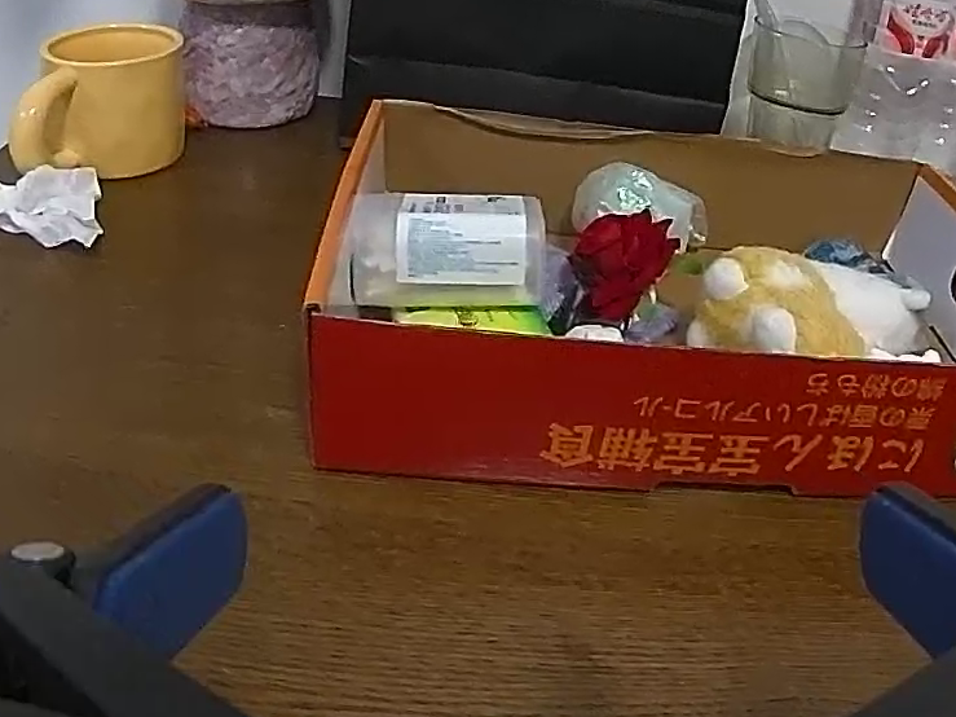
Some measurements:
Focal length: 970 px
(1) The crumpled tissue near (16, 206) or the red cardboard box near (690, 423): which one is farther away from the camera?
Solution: The crumpled tissue
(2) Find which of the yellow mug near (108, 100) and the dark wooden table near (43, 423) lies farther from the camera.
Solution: The yellow mug
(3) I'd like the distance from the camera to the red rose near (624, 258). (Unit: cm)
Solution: 45.1 centimeters
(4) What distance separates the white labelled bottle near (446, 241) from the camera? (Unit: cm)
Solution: 41.3 centimeters
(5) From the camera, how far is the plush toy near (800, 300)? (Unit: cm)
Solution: 40.7 centimeters
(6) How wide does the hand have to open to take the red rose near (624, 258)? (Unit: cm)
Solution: 4.5 centimeters
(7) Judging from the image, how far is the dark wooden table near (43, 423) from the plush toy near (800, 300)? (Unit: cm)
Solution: 32.5 centimeters
